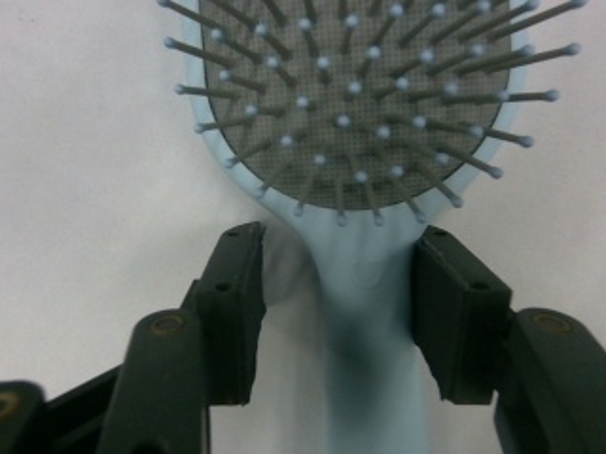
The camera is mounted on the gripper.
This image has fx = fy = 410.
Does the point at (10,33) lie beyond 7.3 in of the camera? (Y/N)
N
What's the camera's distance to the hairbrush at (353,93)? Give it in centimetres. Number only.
7.7
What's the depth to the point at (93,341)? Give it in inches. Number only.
4.6
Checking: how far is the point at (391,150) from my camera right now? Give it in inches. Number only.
3.2
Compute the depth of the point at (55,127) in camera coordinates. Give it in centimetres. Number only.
10.9
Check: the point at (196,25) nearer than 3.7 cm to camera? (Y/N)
N
